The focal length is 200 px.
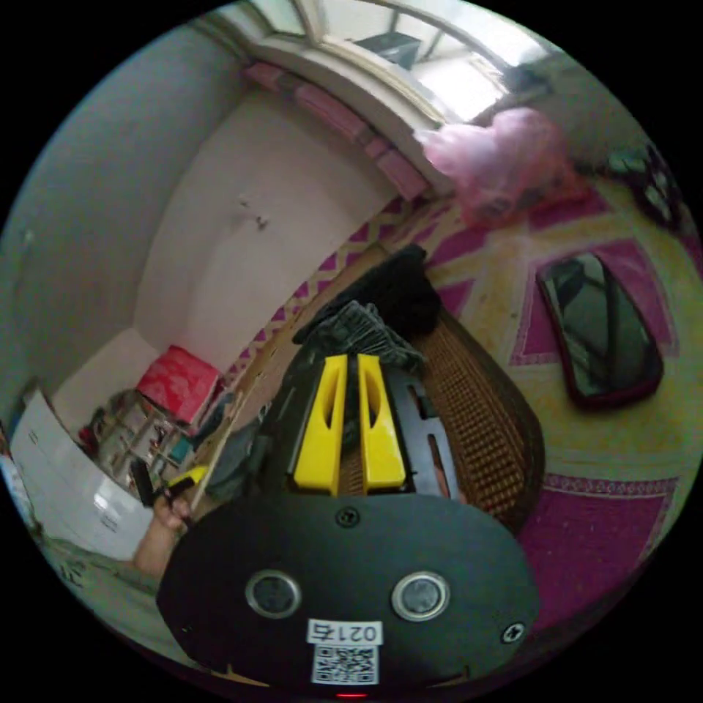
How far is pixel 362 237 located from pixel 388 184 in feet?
2.15

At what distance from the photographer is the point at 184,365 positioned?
3030mm

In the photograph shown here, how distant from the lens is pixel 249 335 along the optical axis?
2.90 meters

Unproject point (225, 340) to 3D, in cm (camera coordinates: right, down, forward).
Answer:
(-208.1, -26.9, 296.3)

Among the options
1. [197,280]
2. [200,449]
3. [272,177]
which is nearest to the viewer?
[200,449]

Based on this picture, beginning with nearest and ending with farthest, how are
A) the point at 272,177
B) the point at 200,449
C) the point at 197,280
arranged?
the point at 200,449 → the point at 272,177 → the point at 197,280

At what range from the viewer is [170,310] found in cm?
256.6

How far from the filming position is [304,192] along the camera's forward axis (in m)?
1.75

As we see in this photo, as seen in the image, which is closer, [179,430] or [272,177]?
[272,177]

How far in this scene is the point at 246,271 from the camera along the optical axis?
7.525ft

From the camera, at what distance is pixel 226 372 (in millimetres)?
3349

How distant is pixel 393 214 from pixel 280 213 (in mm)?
1235

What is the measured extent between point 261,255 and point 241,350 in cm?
157.5

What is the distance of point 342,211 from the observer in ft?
6.23

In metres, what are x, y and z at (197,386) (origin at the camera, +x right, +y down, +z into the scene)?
(-2.763, 0.519, 3.016)

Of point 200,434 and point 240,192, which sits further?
point 240,192

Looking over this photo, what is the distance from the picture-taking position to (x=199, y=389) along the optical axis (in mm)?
3014

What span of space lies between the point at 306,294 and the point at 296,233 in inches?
28.62

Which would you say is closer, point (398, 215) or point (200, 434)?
point (200, 434)

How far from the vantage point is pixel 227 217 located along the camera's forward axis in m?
1.81

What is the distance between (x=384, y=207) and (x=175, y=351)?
162.71 inches

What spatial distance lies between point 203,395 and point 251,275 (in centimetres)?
226.4

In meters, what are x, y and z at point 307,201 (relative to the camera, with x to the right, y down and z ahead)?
(-0.492, -1.653, 1.818)
